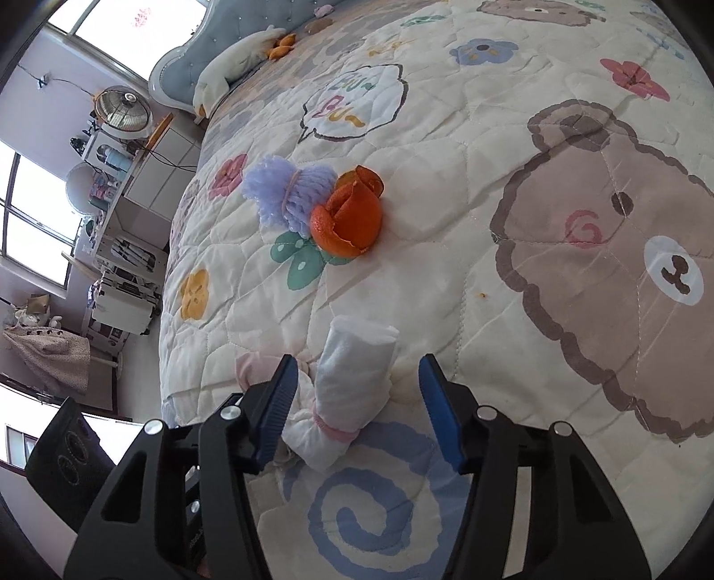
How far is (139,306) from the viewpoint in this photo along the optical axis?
1.67 m

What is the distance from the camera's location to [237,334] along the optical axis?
207mm

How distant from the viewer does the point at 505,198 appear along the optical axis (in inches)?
5.34

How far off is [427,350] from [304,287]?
0.10 metres

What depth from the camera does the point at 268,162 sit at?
0.18m

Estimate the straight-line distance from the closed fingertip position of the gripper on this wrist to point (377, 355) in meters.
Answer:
0.02

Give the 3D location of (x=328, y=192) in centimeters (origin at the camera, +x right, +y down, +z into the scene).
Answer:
(-2.1, -6.8, 18.4)

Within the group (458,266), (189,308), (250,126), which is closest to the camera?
(458,266)

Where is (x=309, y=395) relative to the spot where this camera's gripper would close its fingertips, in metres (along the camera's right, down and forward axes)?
(-0.030, 0.025, 0.020)

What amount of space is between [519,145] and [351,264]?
0.461 ft

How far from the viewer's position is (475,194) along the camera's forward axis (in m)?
0.15

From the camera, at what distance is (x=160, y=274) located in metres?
1.99

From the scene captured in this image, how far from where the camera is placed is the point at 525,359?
10.5 centimetres

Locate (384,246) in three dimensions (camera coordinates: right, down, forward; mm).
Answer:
(16, -27, 170)

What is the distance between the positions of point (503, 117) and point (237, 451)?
242 mm

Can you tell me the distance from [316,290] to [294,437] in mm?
97

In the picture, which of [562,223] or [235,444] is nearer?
[235,444]

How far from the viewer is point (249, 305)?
21.4 cm

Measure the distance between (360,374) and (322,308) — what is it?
0.07 metres

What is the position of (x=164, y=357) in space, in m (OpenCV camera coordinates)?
(-0.239, 0.084, 0.269)

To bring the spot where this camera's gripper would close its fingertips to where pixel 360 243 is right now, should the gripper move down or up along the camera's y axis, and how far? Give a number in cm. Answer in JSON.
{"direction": "up", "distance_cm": 6.4}

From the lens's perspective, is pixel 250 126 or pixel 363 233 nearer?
pixel 363 233

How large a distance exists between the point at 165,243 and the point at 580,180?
2.77 meters

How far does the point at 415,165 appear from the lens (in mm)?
179

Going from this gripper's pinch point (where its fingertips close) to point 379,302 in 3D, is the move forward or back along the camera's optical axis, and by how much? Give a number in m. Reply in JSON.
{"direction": "forward", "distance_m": 0.028}

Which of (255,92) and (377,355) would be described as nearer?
(377,355)

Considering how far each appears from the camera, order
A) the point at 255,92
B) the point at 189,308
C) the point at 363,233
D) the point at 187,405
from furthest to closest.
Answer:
1. the point at 255,92
2. the point at 189,308
3. the point at 187,405
4. the point at 363,233
